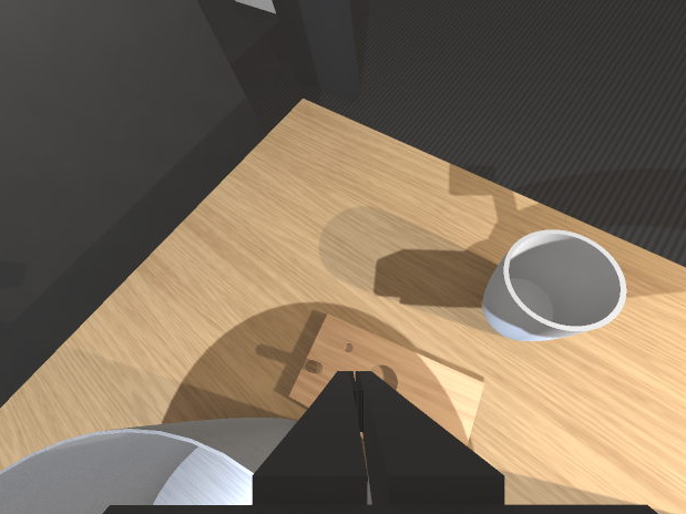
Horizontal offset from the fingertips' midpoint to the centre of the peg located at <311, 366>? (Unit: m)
0.06 metres

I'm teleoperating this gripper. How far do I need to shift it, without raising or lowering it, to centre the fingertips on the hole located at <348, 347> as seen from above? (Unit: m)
0.04 metres

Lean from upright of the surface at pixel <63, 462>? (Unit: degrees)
1 degree

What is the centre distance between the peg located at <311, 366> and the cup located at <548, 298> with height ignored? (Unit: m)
0.19 metres

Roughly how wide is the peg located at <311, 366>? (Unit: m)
0.01 metres

